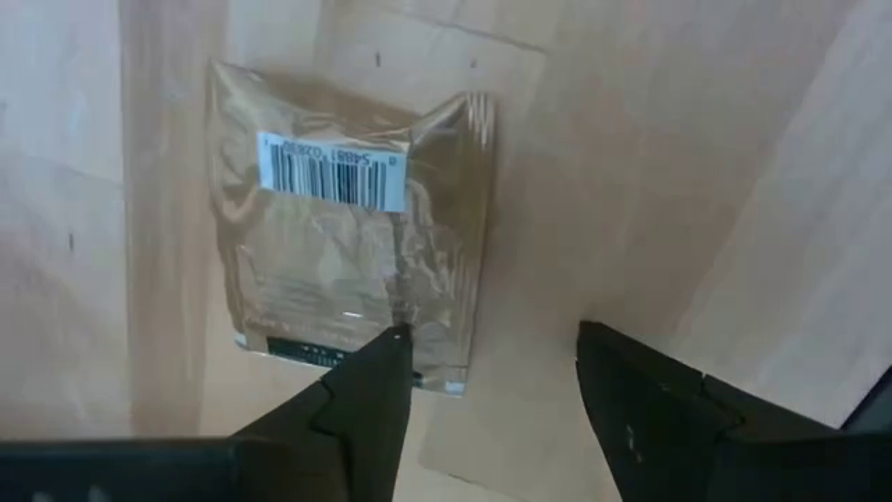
<question>How far do I shift left or right to line up with the pale beige tea sachet at [349, 223]? Measure in cm.</question>
<answer>left: 3.2 centimeters</answer>
<question>Looking at this photo, what's the depth of the pale beige tea sachet at [349, 223]? Measure in cm.</question>
<answer>9.9 centimeters</answer>
